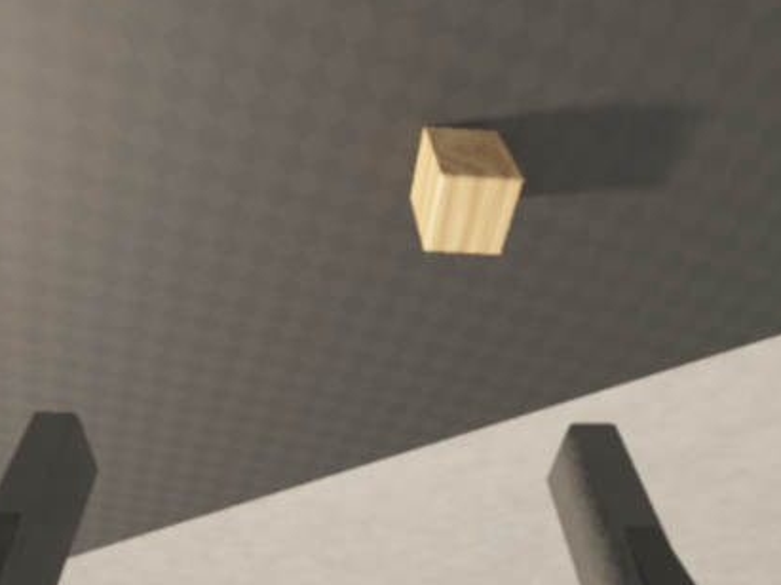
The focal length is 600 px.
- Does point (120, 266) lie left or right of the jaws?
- Left.
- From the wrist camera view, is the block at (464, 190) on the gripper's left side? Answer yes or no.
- No.
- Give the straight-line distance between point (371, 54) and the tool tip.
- Approx. 15.8 centimeters.
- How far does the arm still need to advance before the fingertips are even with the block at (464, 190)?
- Approx. 11.7 centimeters.
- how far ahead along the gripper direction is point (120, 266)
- Approx. 15.3 centimeters.
